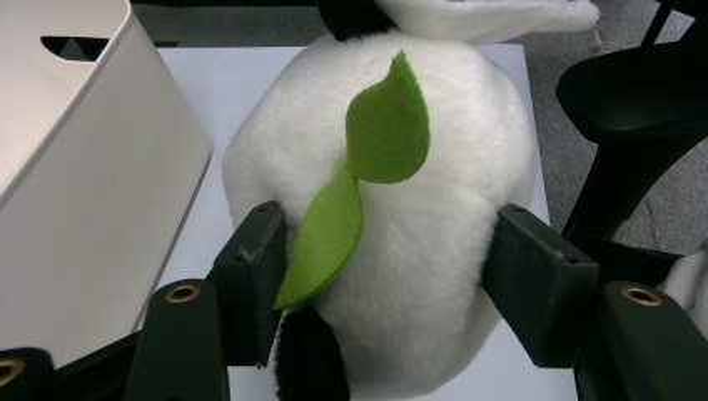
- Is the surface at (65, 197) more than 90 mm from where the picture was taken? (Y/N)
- Y
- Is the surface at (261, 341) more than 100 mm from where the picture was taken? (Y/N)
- N
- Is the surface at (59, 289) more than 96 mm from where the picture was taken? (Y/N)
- Y
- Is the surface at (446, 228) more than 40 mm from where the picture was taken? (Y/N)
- Y
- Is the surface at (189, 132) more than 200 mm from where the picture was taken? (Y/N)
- Y
